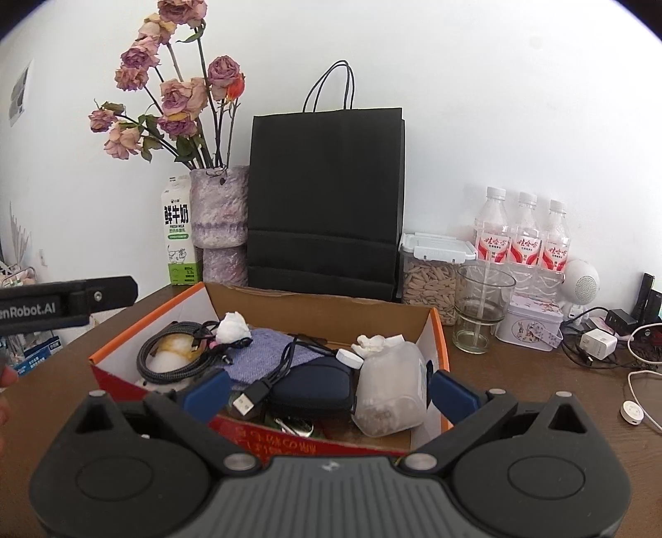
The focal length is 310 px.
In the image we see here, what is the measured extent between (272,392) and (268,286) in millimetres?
324

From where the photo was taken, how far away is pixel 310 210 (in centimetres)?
46.5

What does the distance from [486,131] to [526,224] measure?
6.93 inches

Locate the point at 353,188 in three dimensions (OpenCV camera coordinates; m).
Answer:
(0.031, -0.162, 0.429)

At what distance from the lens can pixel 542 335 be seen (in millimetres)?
388

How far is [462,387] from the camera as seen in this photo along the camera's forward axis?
105mm

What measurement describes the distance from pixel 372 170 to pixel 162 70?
63.9 centimetres

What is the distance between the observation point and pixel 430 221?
1.721 feet

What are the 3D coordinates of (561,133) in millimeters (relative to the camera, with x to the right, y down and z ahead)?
(416, -300, 381)

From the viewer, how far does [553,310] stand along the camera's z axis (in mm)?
386

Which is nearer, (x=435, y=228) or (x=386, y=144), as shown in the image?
(x=386, y=144)

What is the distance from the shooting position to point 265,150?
1.483ft

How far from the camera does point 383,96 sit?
1.499 ft

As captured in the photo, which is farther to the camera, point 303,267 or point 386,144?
point 303,267

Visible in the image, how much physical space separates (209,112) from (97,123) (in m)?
0.251

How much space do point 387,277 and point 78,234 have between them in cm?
111.4

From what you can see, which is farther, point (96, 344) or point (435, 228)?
point (435, 228)

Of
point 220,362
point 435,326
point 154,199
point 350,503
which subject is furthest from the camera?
point 154,199

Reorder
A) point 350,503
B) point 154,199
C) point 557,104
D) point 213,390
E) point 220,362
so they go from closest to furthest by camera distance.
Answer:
1. point 350,503
2. point 213,390
3. point 220,362
4. point 557,104
5. point 154,199

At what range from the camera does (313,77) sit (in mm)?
472

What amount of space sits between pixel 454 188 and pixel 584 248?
0.291 metres

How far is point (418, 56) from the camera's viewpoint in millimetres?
408

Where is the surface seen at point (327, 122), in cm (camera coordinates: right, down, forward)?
(-0.8, -26.6, 41.1)
